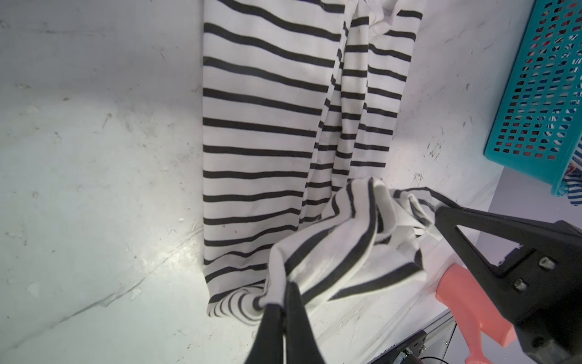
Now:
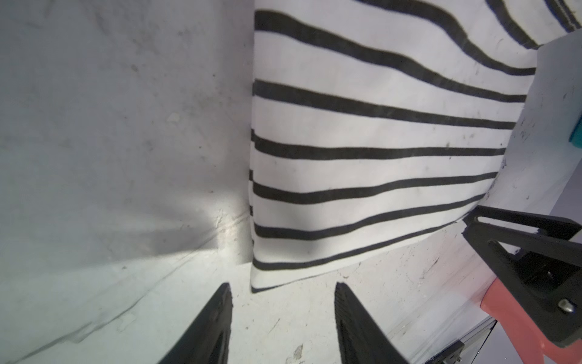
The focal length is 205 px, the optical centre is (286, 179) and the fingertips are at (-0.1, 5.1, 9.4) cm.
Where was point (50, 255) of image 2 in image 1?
[94, 248]
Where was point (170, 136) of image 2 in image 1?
[163, 178]
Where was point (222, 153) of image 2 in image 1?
[195, 185]
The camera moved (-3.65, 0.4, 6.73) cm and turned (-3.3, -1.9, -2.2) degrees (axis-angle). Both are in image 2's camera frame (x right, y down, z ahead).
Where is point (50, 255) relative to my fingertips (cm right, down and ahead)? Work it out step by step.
Same point in image 1: (94, 248)
Lens distortion: small
Corrected for the turn = (94, 248) rotated by (3.3, 1.9, 2.2) degrees = (107, 226)
Parallax in x = 107 − 50 = 57 px
Pixels from centre = 107 − 286 = -179 px
Depth = (focal length × move right − pixels from centre × move ahead) / parallax = (205 × (-3.65) − (-179) × 6.73) / 57 = (-748.25 − (-1204.67)) / 57 = 456.42 / 57 = 8.0 cm
Right of the camera = (x − centre x) × depth / focal length = (50 − 286) × 8.0 / 205 = -9.2 cm
Down from the camera = (y − centre y) × depth / focal length = (255 − 179) × 8.0 / 205 = 3.0 cm
Offset = (right, down, depth) − fingertips = (-9.2, 3.0, 8.0) − (-0.1, 5.1, 9.4) = (-9.1, -2.1, -1.4) cm
Would the fingertips close on that exact spot? no
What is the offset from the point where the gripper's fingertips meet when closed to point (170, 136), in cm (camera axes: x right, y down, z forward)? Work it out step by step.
Same point in image 1: (163, 178)
Lens distortion: small, but non-square pixels can throw off triangulation
Depth ≈ 8.4 cm
Right of the camera ≈ -4.7 cm
Down from the camera ≈ -1.6 cm
Offset = (right, down, depth) − fingertips = (-4.7, -1.6, 8.4) − (-0.1, 5.1, 9.4) = (-4.6, -6.7, -1.0) cm
Would the fingertips close on that exact spot? no
